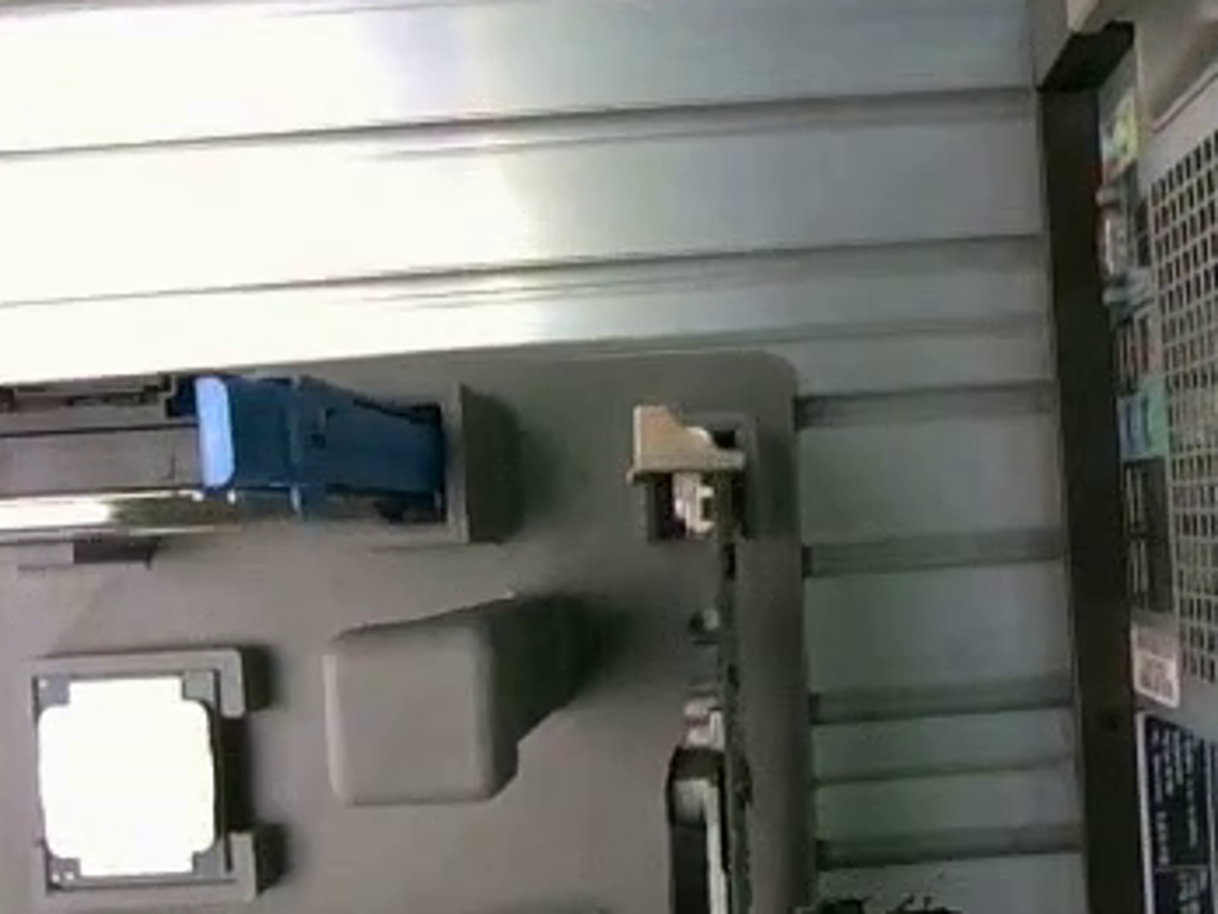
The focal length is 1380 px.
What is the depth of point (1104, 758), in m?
0.358
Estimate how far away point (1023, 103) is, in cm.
36.6
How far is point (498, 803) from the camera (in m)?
0.366
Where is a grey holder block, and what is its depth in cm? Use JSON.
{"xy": [439, 698], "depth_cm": 22.4}
